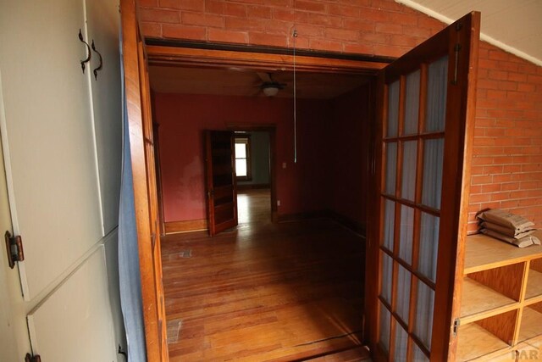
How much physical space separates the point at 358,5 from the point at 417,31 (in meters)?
0.48

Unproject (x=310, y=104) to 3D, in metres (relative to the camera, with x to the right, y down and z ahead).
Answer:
(0.84, -1.63, 5.09)

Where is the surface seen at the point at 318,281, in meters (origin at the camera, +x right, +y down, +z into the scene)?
(0.57, 1.20, 2.84)

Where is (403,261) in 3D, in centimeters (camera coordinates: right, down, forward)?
(79, 48, 141)

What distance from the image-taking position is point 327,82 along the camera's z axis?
12.5 feet

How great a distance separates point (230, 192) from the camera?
4902 mm

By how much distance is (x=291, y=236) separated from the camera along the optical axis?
14.4ft

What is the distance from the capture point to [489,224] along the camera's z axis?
1939 mm

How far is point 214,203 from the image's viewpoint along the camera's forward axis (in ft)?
14.6

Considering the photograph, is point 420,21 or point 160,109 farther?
point 160,109

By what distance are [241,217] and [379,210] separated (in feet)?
14.5

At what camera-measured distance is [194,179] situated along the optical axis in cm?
462

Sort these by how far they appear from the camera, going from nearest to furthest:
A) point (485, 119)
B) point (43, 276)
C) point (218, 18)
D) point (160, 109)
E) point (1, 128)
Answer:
point (1, 128) → point (43, 276) → point (218, 18) → point (485, 119) → point (160, 109)

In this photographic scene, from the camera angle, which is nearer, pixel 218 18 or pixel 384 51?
pixel 218 18

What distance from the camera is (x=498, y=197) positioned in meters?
2.12

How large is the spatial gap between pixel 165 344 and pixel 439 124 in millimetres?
1873

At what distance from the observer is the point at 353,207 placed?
4449 mm

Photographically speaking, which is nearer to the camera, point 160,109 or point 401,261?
point 401,261

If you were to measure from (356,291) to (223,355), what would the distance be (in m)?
1.53

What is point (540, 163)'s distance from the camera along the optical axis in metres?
2.21

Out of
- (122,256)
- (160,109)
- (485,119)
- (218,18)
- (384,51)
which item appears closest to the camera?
(122,256)

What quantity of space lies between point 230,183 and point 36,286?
4.32 m

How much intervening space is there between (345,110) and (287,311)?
3.66 m
